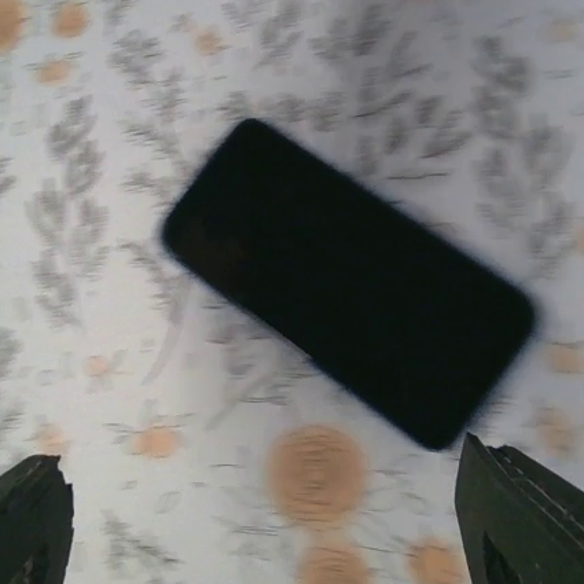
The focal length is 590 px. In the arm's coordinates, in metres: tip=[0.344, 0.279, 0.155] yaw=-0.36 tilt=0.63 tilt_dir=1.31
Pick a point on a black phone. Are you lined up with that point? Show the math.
Black phone: at (404, 319)
Where the gripper would land, going straight down: (308, 425)
Offset right in the image: about 0.038 m
Offset up in the image: about 0.040 m
Image right, in the arm's axes = (cos(yaw), sin(yaw)) = (cos(-0.36), sin(-0.36)) = (0.936, -0.352)
Image up, in the arm's axes = (-sin(yaw), cos(yaw)) = (0.352, 0.936)
Move = offset right * image right + offset up * image up = 0.038 * (0.936, -0.352) + 0.040 * (0.352, 0.936) = (0.050, 0.024) m
Target = tip + move = (0.344, 0.279) + (0.050, 0.024) = (0.394, 0.303) m
Distance to move = sqrt(0.050^2 + 0.024^2) = 0.055 m
Lined up (within 0.02 m)? 0.055 >= 0.02, so no
